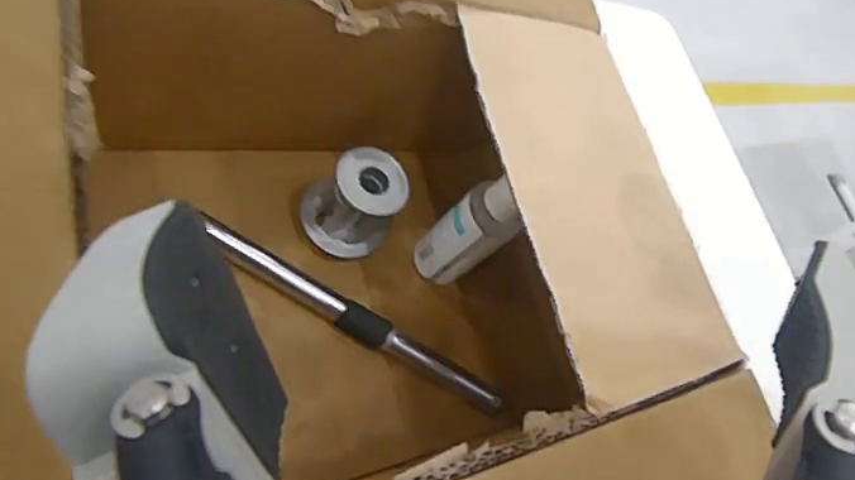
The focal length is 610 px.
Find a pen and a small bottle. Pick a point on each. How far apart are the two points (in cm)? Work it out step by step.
Pen: pixel (392, 339), depth ≈ 38.6 cm
Small bottle: pixel (458, 233), depth ≈ 38.7 cm
Difference in the image plane ≈ 8.0 cm
Depth difference = 38.7 - 38.6 = 0.1 cm
Total distance = √(difference in the image plane² + depth difference²) = √(8.0² + 0.1²) = 8.0 cm
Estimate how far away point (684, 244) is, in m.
0.36
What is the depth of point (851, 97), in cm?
286.0
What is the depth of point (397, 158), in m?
0.47
